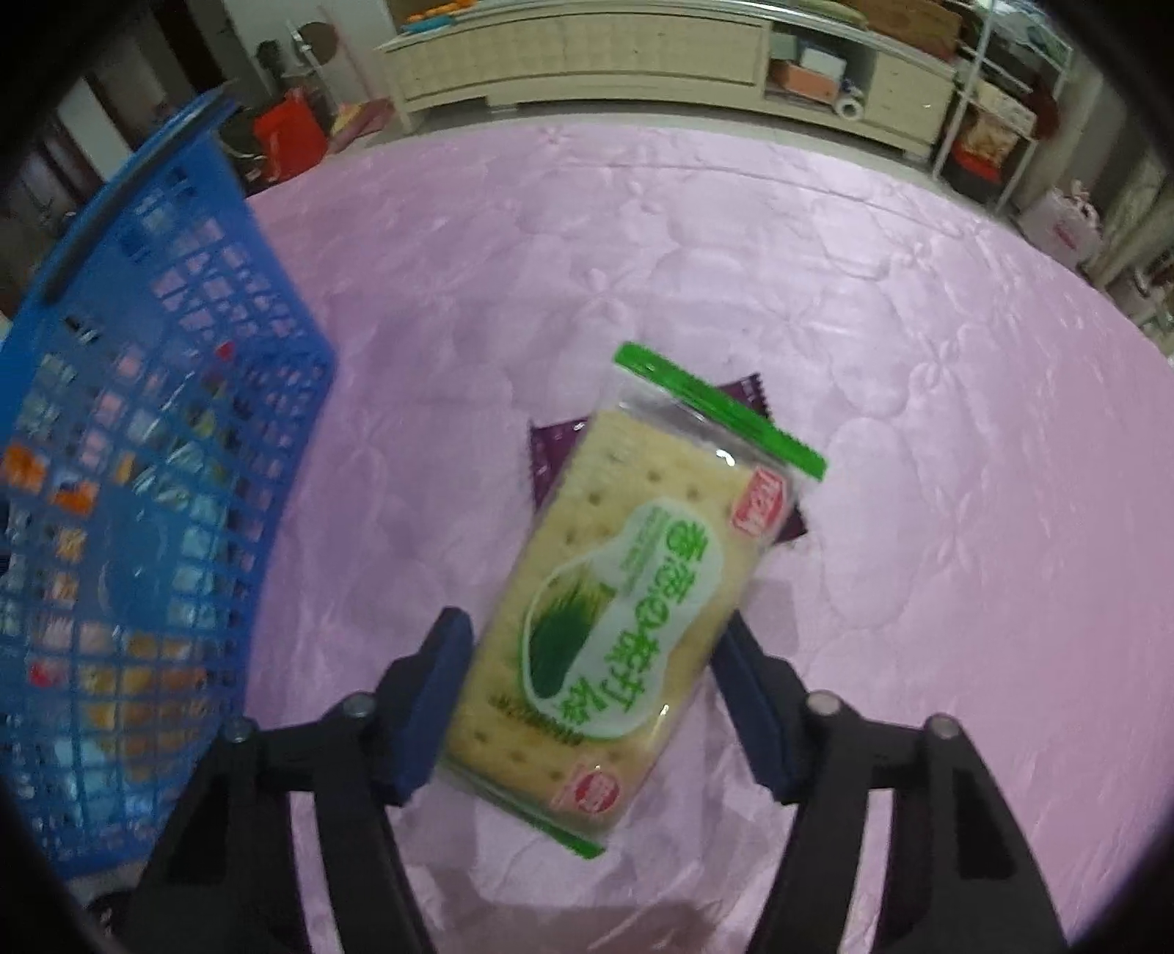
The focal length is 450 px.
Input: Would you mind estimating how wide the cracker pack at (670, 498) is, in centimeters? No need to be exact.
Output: I'd say 5 cm.
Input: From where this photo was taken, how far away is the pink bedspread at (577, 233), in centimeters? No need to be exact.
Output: The depth is 17 cm.
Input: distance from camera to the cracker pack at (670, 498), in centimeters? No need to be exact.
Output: Approximately 11 cm.
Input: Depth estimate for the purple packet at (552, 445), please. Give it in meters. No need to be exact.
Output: Maybe 0.14 m.
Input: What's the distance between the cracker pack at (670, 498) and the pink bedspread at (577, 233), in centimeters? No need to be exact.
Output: 13 cm
